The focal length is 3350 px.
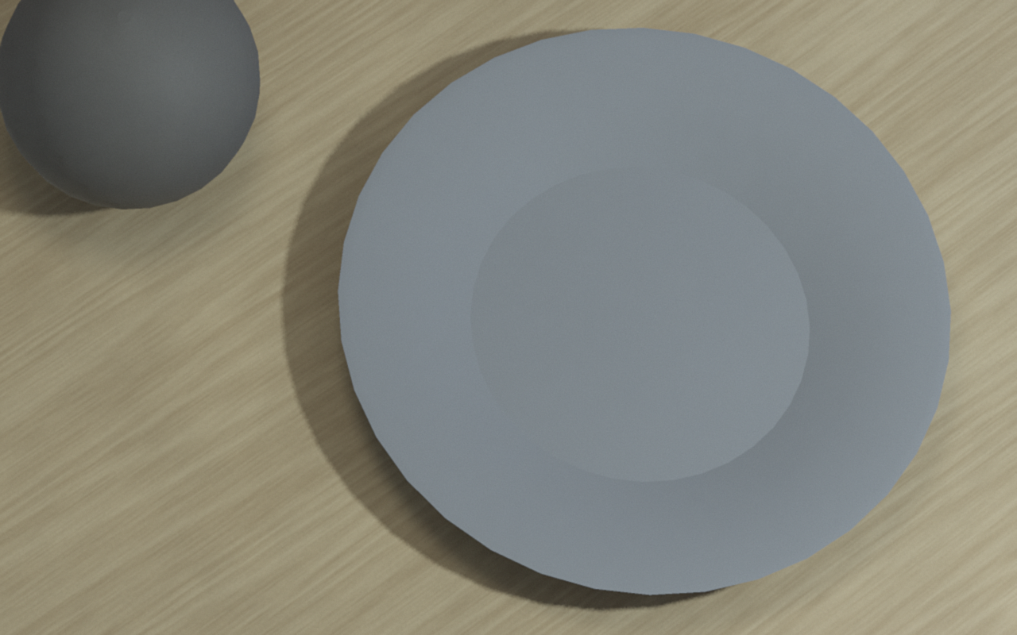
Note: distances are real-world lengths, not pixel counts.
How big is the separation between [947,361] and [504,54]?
5.55 inches

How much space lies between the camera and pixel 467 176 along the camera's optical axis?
2.865 ft

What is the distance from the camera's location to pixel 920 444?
2.777 feet

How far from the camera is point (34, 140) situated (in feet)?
2.734

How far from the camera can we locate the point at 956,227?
35.05 inches

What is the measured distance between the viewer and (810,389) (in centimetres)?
86.3

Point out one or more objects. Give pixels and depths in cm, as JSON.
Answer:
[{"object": "plate", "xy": [644, 311], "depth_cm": 87.0}]

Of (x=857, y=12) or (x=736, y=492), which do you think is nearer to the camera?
(x=736, y=492)

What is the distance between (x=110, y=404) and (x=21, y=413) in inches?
0.89

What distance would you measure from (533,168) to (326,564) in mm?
120

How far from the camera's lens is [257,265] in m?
0.871

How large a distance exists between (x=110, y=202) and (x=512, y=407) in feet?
0.375

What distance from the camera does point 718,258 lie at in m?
0.877

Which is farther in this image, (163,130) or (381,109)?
(381,109)

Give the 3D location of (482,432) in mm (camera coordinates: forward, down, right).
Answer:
(849, 29, -7)

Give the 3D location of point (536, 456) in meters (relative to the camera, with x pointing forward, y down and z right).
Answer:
(0.850, 0.035, 0.007)

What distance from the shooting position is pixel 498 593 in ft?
2.761
